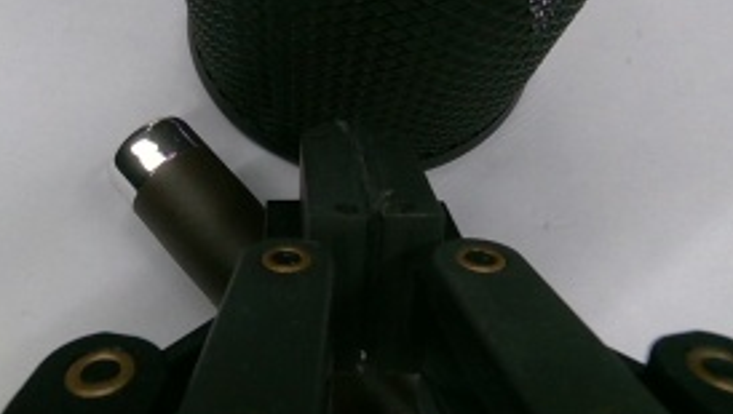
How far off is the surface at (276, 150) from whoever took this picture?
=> 12.6 centimetres
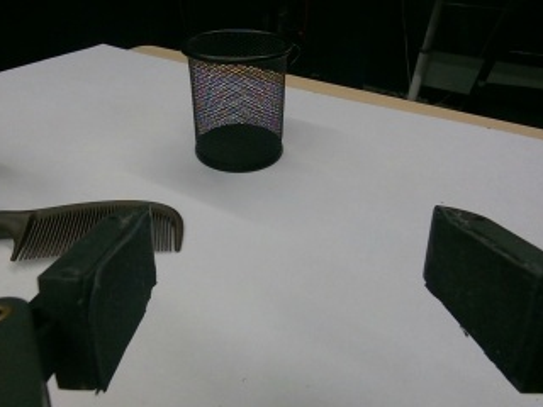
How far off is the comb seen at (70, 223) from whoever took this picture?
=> 25.0 centimetres
